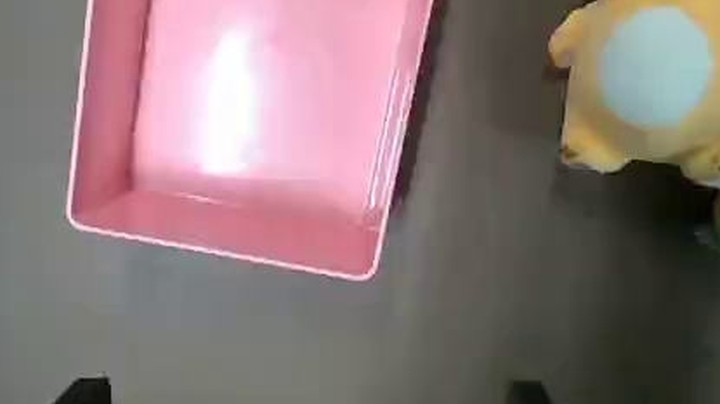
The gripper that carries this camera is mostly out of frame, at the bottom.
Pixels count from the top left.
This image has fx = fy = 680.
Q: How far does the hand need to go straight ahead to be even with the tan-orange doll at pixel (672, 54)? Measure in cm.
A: about 32.5 centimeters
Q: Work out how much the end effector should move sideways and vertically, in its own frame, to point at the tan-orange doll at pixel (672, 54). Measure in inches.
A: right by 8.9 inches and up by 3.6 inches
